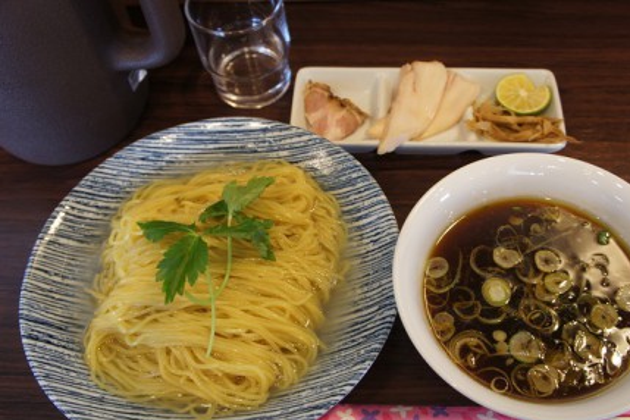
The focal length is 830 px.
The longest side of the white rectangular plate is approximately 7.9 inches.
The thin yellow noodle near column 243, row 309 has a width of 6.9 inches.
